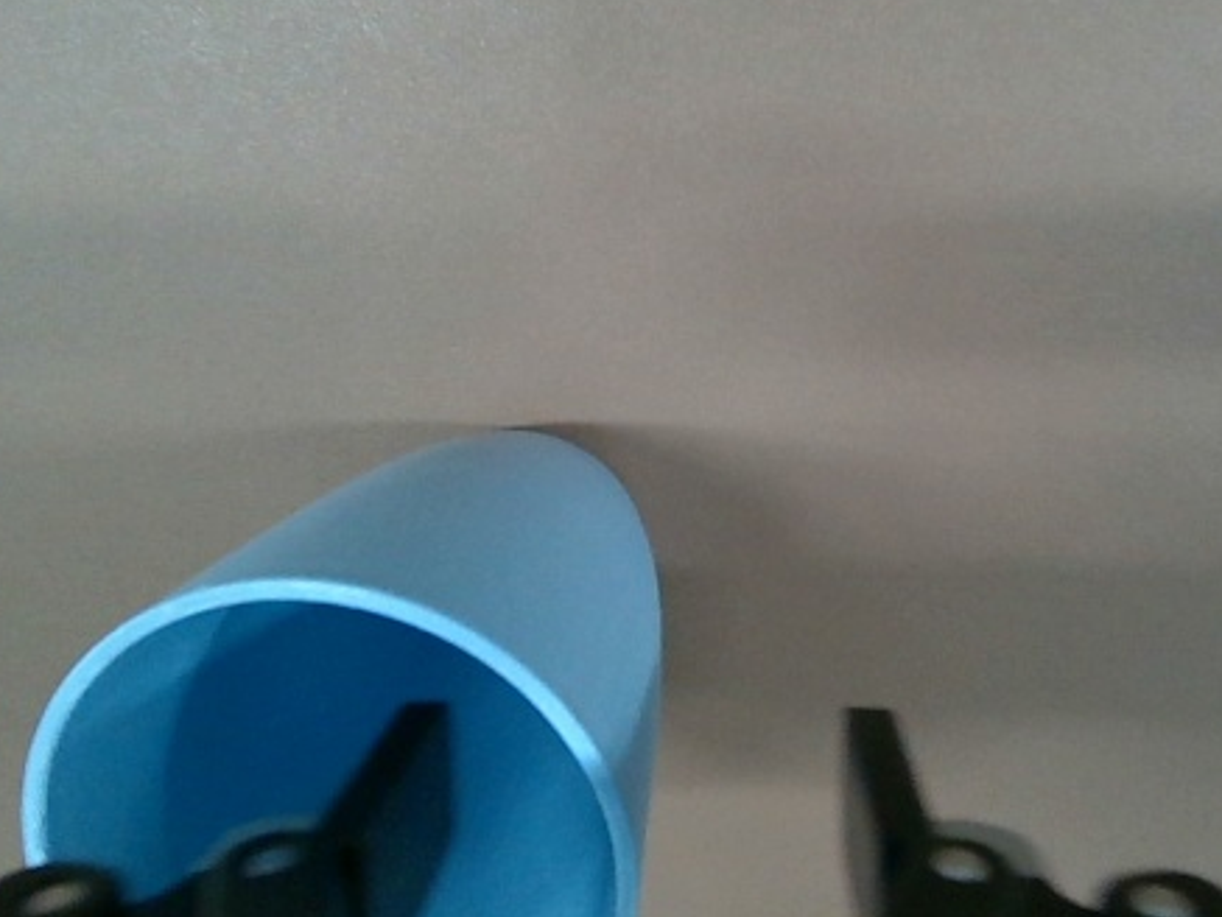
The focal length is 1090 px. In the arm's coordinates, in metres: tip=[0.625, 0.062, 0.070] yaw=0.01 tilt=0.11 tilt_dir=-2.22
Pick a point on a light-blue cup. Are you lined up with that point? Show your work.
Light-blue cup: pixel (479, 580)
Going straight down, the gripper lands at: (654, 761)
Gap right in the image ≈ -0.019 m
Gap up in the image ≈ 0.037 m
Image right, in the arm's axes = (cos(yaw), sin(yaw)) = (cos(0.01), sin(0.01)) = (1.000, 0.010)
Image up, in the arm's axes = (-sin(yaw), cos(yaw)) = (-0.010, 1.000)
Move = gap right × image right + gap up × image up = -0.019 × (1.000, 0.010) + 0.037 × (-0.010, 1.000) = (-0.019, 0.037) m
Target = tip + move = (0.625, 0.062) + (-0.019, 0.037) = (0.606, 0.099) m
Length of the move = √((-0.019)² + 0.037²) = 0.042 m
Lined up (within 0.02 m)? 0.042 ≥ 0.02, so no
